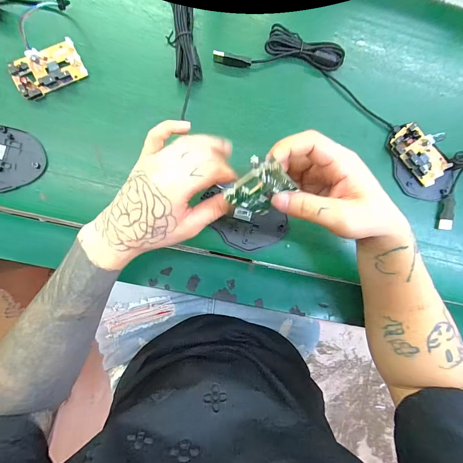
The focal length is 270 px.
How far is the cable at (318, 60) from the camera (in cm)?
34.3
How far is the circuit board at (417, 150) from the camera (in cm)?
35.1
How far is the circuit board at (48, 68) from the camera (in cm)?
31.4
